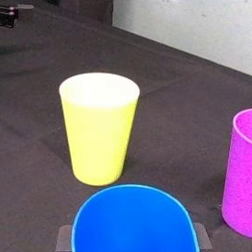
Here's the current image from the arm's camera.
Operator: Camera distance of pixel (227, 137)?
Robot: about 39.2 cm
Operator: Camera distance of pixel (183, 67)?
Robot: about 55.6 cm
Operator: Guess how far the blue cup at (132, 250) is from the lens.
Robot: about 19.0 cm
